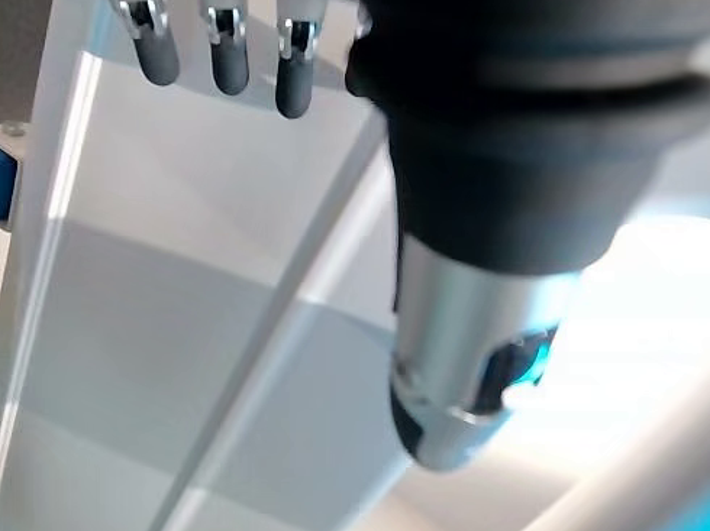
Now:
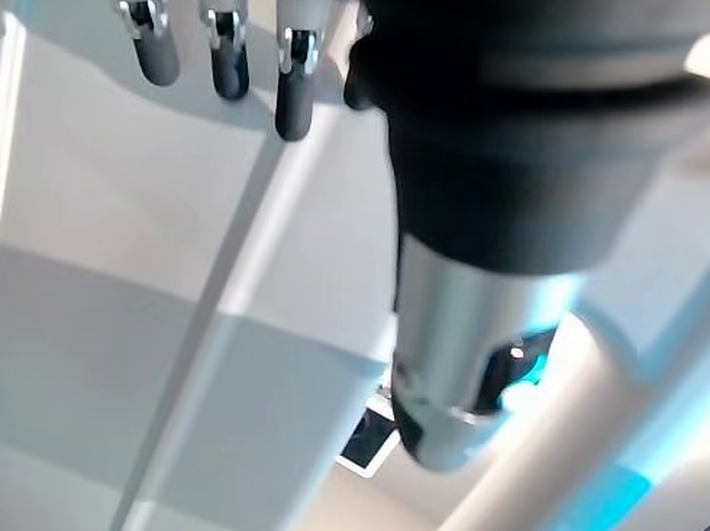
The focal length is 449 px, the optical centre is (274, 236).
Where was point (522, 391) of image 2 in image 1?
on the gripper
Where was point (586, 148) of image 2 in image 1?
on the gripper
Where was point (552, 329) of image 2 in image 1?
on the gripper
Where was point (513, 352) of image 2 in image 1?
on the gripper
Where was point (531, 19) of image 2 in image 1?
on the gripper
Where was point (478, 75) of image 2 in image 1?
on the gripper
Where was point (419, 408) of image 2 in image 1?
on the gripper
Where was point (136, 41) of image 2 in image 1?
on the gripper
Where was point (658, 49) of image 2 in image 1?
on the gripper
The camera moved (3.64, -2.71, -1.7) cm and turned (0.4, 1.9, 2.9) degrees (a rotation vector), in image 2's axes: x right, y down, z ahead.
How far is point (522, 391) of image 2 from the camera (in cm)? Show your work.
Match in image 1: it moves with the camera, so can't triangulate
Depth by eye: about 7.6 cm
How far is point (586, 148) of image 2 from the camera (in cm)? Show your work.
Match in image 1: it moves with the camera, so can't triangulate
Depth by eye: about 5.0 cm
